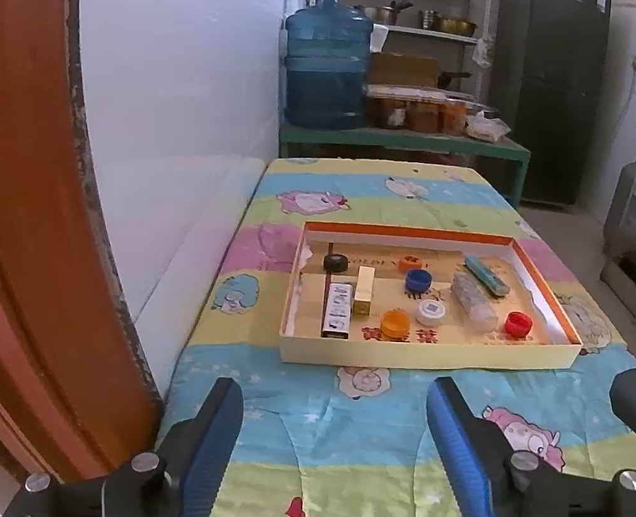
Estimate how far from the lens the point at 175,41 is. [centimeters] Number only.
29.8
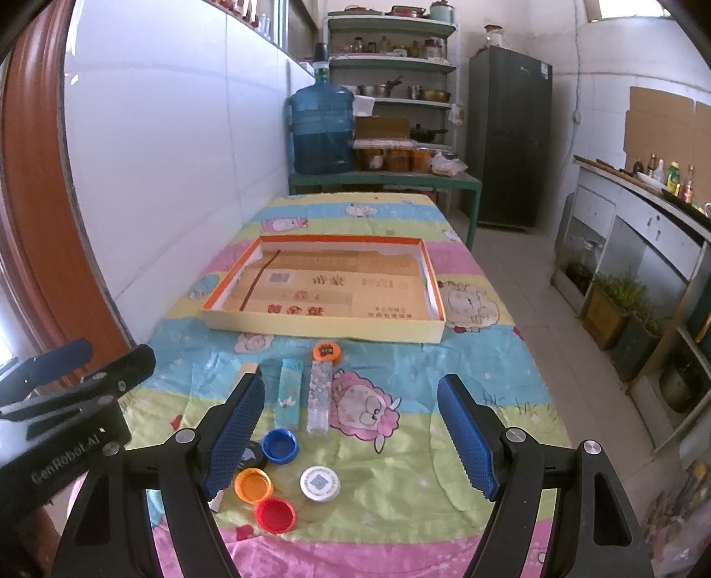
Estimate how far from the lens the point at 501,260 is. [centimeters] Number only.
163.0
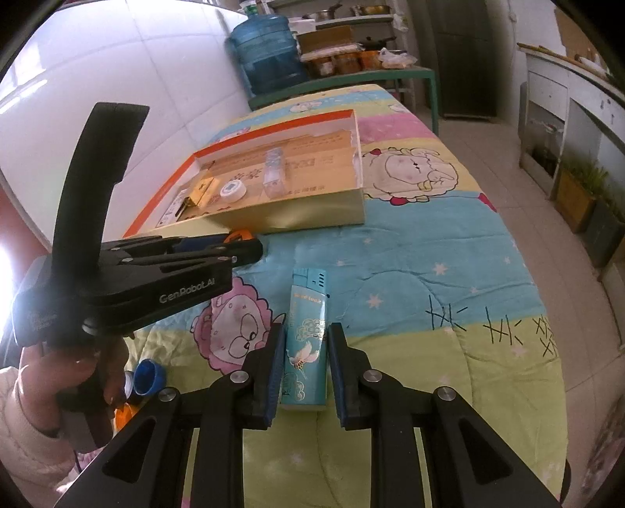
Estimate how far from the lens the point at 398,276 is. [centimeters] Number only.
14.9
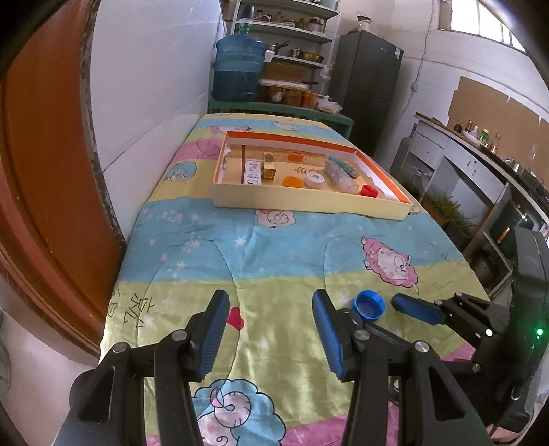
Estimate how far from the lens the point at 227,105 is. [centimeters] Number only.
88.6
